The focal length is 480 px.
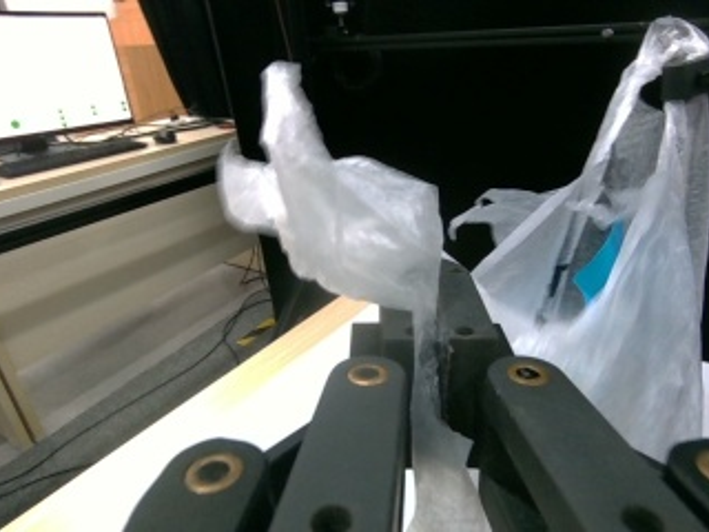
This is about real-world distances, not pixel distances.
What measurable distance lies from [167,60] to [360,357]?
7.713 ft

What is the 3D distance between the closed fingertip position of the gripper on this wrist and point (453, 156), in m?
1.292

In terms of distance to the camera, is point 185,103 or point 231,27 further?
point 185,103

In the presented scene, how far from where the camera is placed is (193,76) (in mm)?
2093

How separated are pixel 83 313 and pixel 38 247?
250mm

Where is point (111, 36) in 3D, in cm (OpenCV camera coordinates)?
(-82.5, -78.2, 166.4)

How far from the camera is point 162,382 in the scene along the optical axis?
1.675 metres

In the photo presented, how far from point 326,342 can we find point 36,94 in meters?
1.450

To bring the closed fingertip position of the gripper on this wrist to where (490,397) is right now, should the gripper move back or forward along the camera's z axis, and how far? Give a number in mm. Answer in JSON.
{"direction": "back", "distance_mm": 43}

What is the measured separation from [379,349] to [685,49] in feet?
1.139

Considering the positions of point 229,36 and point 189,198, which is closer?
point 229,36

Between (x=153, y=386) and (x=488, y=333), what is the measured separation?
177.6cm

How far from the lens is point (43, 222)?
1.000 metres

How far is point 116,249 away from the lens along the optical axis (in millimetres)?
1587

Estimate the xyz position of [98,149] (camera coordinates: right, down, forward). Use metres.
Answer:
(-0.853, -0.389, 1.635)

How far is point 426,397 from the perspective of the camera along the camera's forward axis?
8.4 cm

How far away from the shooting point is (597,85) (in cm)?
107.7

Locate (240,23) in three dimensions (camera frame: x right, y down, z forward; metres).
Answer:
(-0.298, -0.636, 1.269)

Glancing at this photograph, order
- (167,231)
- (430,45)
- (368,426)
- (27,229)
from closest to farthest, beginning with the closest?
(368,426)
(27,229)
(430,45)
(167,231)

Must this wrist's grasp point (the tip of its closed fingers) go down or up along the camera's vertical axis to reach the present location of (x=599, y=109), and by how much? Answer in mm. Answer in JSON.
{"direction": "up", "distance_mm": 373}

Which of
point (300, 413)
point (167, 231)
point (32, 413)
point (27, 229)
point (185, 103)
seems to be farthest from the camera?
point (185, 103)

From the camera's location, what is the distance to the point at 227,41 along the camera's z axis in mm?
1267

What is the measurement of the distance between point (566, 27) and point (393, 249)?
3.887 feet

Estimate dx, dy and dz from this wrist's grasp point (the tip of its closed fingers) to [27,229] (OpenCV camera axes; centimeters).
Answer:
(-66.6, -8.0, 86.8)

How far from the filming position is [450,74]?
124.1cm

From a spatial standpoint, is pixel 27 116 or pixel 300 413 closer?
pixel 300 413

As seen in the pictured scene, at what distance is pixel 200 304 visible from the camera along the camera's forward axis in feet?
7.064
